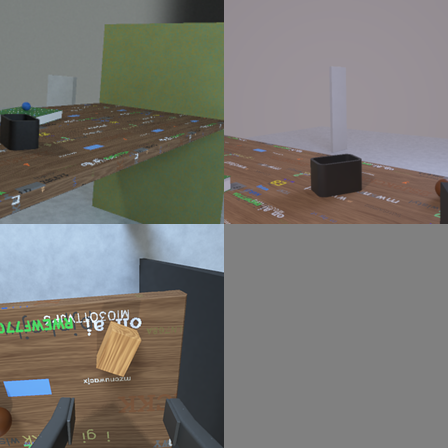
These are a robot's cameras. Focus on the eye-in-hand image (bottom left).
In the approach direction, what's the distance between the fingertips and the block located at (117, 349)? Report lengths in millimetres.
~91 mm
